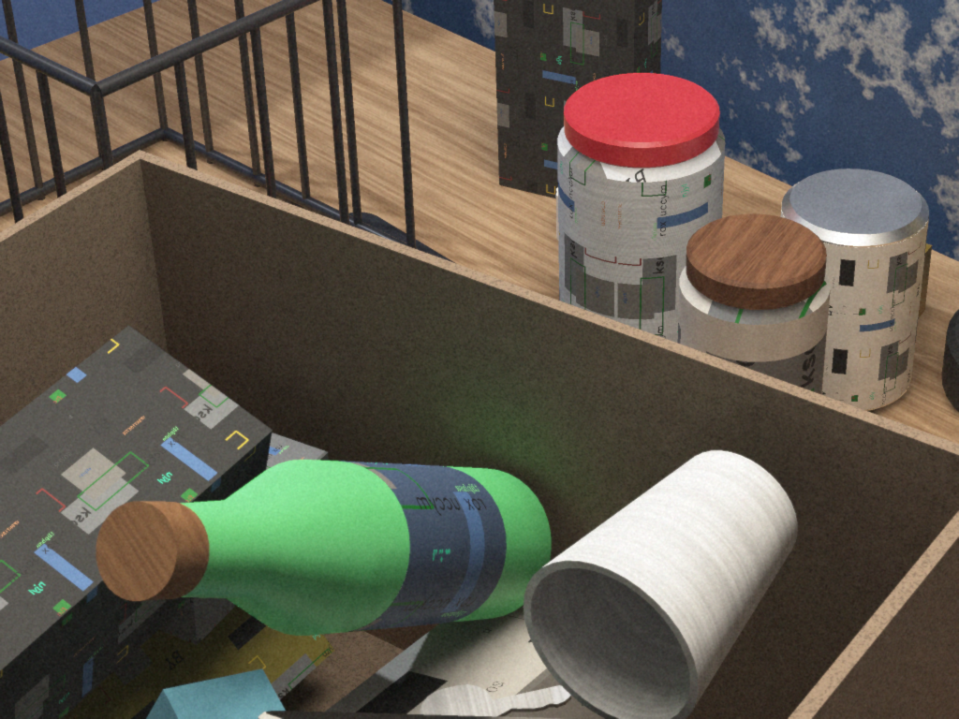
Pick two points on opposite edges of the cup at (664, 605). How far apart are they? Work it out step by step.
Actual size ~ 9.9 cm
Endpoints: (559, 682), (794, 511)
Size in the image = sqrt((794 - 559)**2 + (682 - 511)**2) = 291 px
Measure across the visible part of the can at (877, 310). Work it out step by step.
Actual size ~ 12.4 cm
Endpoints: (844, 168), (898, 398)
Size in the image = sqrt((898 - 844)**2 + (398 - 168)**2) = 236 px
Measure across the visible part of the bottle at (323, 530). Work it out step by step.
Actual size ~ 5.8 cm
Endpoints: (323, 461), (323, 633)
Size in the image = 633 - 461 = 172 px
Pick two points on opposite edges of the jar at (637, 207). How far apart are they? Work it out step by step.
Actual size ~ 8.7 cm
Endpoints: (558, 207), (722, 207)
Size in the image = 722 - 558 = 164 px
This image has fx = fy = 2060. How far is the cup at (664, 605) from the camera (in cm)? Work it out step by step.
Depth = focal length * actual size / size in the image = 2060 * 9.9 / 291 = 70.1 cm
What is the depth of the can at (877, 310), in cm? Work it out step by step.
Depth = focal length * actual size / size in the image = 2060 * 12.4 / 236 = 108.2 cm
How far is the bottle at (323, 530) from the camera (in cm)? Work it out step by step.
Depth = focal length * actual size / size in the image = 2060 * 5.8 / 172 = 69.5 cm
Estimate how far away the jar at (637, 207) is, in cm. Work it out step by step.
Depth = focal length * actual size / size in the image = 2060 * 8.7 / 164 = 109.3 cm
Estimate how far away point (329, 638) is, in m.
0.944
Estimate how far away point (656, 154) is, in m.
1.045
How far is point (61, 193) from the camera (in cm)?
105.6
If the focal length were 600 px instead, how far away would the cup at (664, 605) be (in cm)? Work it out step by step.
Depth = focal length * actual size / size in the image = 600 * 9.9 / 291 = 20.4 cm
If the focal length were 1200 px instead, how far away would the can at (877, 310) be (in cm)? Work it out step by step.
Depth = focal length * actual size / size in the image = 1200 * 12.4 / 236 = 63.1 cm
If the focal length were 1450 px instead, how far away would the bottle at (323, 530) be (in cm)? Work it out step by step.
Depth = focal length * actual size / size in the image = 1450 * 5.8 / 172 = 48.9 cm
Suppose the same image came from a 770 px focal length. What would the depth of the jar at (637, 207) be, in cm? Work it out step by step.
Depth = focal length * actual size / size in the image = 770 * 8.7 / 164 = 40.8 cm
